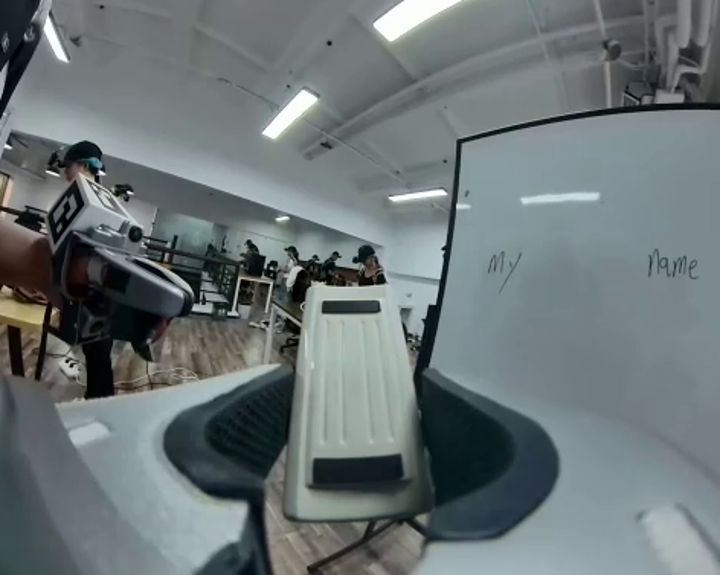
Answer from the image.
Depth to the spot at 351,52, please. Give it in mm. 1899 mm
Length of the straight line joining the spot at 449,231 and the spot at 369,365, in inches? 26.8 in
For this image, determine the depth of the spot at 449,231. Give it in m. 0.685 m
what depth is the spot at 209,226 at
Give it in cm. 430.5 cm
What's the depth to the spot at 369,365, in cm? 9.9 cm
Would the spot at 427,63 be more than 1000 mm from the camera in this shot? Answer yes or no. yes
